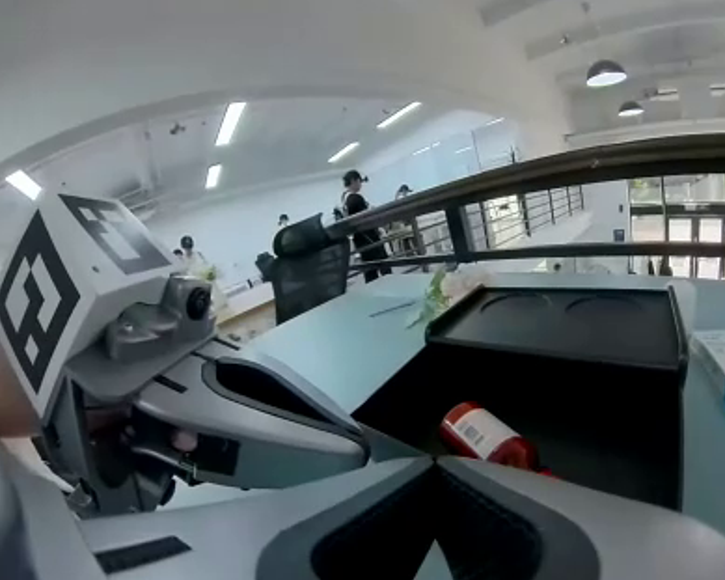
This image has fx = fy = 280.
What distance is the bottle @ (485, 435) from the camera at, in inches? Around 6.4 in
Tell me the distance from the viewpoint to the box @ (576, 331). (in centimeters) Around 20.0 cm
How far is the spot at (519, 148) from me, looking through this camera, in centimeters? Around 376.0 cm
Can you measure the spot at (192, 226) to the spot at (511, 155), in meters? Around 5.162 m
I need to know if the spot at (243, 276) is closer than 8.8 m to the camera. Yep
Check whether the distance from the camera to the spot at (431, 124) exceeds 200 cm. Yep
